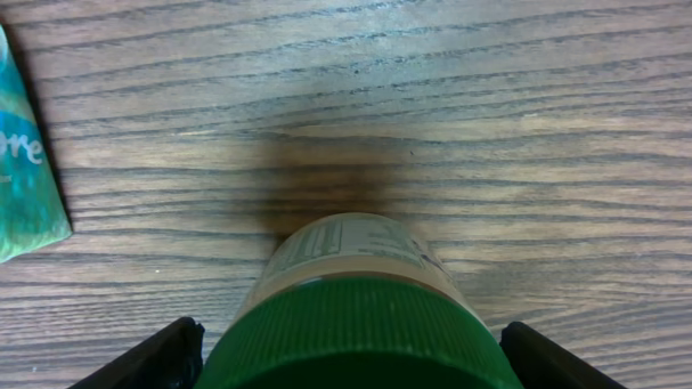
Query: With one ping from a sonar on the camera, would it pick up the echo off the green lid at column 360, row 342 after the one off the small teal packet at column 34, row 221?
1) yes 2) no
Result: 2
Query: If the small teal packet at column 34, row 221 were shoved to the right across the picture, would it head toward the edge or the middle?
1) the middle 2) the edge
Result: 1
Query: Measuring each object's horizontal distance from the right edge of the image, which is farther, the green lid at column 360, row 342 or the small teal packet at column 34, row 221?
1) the small teal packet 2) the green lid
Result: 1
